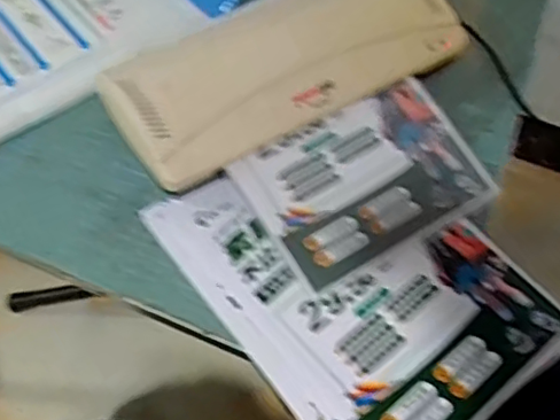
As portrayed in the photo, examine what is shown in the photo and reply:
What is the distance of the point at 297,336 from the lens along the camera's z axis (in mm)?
531

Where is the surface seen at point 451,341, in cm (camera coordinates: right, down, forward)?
(13.6, 10.5, 54.3)

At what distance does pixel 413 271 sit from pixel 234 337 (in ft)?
0.54

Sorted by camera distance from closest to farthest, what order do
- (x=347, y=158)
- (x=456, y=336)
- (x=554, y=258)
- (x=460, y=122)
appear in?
(x=456, y=336)
(x=347, y=158)
(x=460, y=122)
(x=554, y=258)

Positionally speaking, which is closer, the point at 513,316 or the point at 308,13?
the point at 513,316

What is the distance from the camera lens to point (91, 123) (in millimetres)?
612

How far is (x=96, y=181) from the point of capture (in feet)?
1.93

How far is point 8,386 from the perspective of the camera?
0.93 meters

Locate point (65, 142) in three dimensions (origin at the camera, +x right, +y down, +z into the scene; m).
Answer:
(-0.199, -0.062, 0.603)

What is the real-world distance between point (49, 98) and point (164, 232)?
0.606 feet

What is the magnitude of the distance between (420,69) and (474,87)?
6.3 cm

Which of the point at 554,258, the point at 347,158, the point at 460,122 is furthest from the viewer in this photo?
the point at 554,258

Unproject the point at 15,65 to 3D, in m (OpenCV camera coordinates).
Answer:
(-0.269, -0.146, 0.658)

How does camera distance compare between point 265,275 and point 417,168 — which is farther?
point 417,168

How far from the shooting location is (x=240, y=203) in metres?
0.59

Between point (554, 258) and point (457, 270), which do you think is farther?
point (554, 258)

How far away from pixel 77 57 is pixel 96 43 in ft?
0.10

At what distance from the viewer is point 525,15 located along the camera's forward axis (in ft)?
2.56

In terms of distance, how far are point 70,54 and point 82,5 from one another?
0.08 metres

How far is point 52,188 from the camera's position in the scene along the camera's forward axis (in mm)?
580

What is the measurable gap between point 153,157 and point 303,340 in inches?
7.79

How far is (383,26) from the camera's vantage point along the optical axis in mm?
675

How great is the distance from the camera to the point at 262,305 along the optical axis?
54.1 cm
